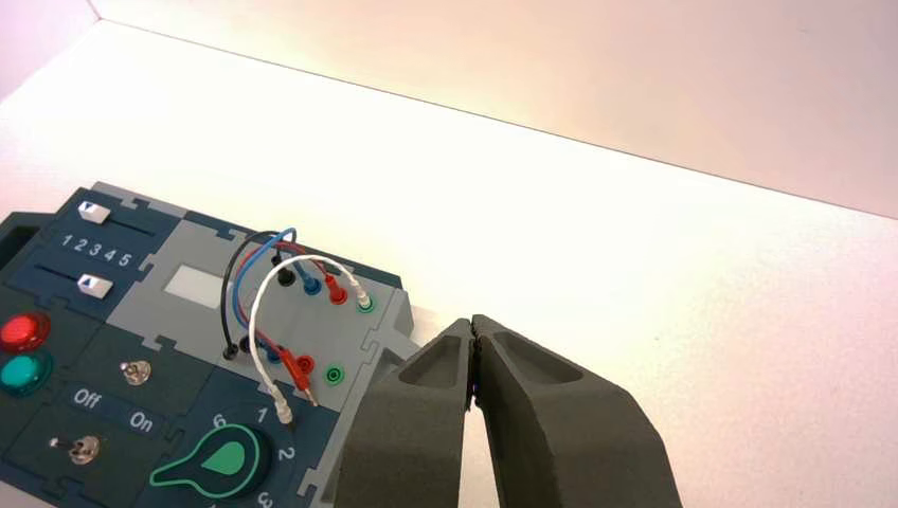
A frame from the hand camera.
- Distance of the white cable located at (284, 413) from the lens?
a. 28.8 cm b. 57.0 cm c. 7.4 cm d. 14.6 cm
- a. 28.8 cm
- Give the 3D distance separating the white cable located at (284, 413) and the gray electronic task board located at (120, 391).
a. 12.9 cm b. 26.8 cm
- a. 12.9 cm
